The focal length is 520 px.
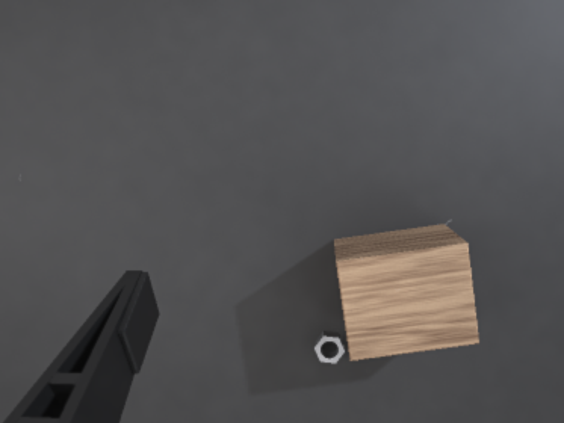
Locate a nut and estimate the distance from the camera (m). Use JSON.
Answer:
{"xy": [328, 355], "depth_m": 0.258}

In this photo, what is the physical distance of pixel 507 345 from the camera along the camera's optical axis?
25.4 centimetres

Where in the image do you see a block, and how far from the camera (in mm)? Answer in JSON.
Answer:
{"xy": [405, 292], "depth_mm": 210}

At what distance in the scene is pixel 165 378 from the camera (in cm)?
27.0

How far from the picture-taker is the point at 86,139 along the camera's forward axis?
10.00 inches

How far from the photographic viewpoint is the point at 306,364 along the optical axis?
0.264 m

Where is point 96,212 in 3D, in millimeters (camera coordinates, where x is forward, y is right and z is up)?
(259, -88, 0)

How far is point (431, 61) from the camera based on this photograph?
235 mm

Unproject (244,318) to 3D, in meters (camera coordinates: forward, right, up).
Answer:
(0.262, -0.018, -0.052)

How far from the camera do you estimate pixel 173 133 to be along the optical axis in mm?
250

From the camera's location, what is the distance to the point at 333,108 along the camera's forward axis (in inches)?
9.54

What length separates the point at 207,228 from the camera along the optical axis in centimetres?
25.6
